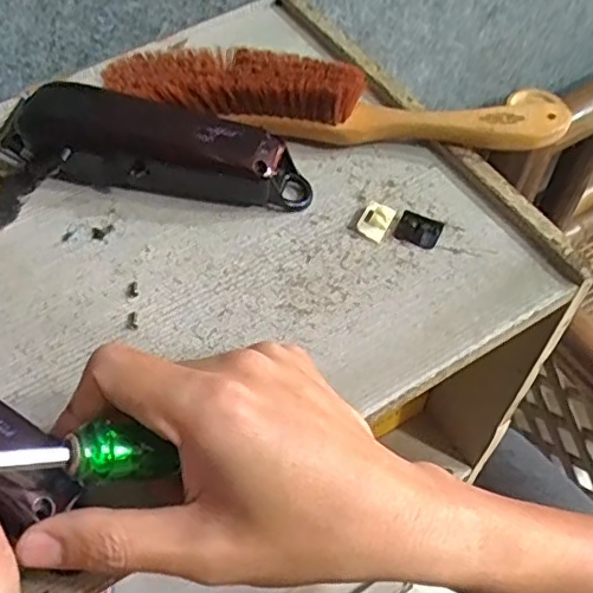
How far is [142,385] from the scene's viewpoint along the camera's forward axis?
0.236 metres

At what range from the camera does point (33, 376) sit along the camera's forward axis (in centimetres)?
32.1

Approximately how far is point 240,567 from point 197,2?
0.413 meters

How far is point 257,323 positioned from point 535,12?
0.585 m

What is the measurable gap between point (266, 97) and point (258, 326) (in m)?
0.134

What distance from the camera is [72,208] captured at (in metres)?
0.377

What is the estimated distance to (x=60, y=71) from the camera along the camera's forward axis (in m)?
0.472

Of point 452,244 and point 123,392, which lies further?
point 452,244

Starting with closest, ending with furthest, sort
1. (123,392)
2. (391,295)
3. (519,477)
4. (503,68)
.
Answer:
(123,392)
(391,295)
(519,477)
(503,68)

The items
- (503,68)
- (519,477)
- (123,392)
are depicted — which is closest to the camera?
(123,392)

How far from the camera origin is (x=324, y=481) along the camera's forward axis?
23.5cm

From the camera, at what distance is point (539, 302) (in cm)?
33.2

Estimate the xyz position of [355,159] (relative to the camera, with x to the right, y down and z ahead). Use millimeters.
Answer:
(35, -81, 391)

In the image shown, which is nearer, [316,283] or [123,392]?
[123,392]

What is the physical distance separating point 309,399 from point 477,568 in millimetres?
92

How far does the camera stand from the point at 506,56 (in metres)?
0.749

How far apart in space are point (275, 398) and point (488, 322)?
13.4cm

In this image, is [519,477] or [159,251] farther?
[519,477]

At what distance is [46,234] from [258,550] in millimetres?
223

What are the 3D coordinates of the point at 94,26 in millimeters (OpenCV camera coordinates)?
(-142, -189, 462)

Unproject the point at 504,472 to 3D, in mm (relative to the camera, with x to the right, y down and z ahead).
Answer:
(213, 180, 674)

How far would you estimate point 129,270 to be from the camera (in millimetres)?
354

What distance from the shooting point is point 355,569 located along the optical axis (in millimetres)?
240
